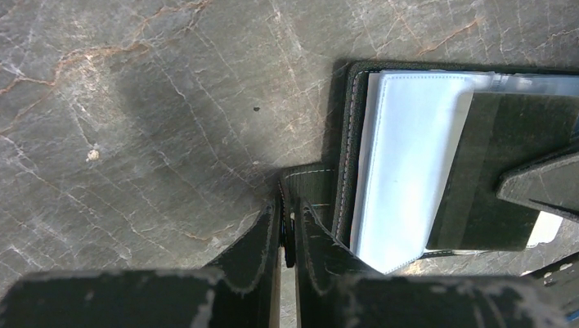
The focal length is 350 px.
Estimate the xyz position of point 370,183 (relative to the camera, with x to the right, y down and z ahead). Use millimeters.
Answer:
(33, 8, 143)

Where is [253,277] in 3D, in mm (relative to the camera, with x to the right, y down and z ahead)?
(-7, 23, 73)

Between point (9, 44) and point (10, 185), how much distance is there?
0.046 meters

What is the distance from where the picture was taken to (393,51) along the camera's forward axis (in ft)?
0.463

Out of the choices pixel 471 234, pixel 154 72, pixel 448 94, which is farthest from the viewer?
pixel 471 234

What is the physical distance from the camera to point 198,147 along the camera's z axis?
0.434ft

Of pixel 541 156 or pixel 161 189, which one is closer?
pixel 161 189

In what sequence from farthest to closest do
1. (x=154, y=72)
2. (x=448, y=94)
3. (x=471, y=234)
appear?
(x=471, y=234)
(x=448, y=94)
(x=154, y=72)

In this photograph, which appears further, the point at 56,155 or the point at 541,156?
the point at 541,156

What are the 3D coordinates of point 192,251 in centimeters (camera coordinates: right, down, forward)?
(-4.1, 3.7, 14.9)

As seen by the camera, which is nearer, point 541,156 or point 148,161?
point 148,161

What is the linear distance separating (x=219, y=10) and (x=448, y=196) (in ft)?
0.429

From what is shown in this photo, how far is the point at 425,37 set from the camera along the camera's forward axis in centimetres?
14.3

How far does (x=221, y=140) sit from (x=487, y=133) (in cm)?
11.9

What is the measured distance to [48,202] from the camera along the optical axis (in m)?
0.123

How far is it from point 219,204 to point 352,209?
56mm

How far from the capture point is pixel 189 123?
0.418 feet

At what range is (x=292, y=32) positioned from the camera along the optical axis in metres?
0.126

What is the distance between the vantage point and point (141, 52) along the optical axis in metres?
0.114

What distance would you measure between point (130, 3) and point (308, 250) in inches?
3.58

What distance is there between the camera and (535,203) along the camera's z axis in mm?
166

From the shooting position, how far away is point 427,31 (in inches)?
5.60

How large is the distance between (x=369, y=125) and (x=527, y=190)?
91 mm
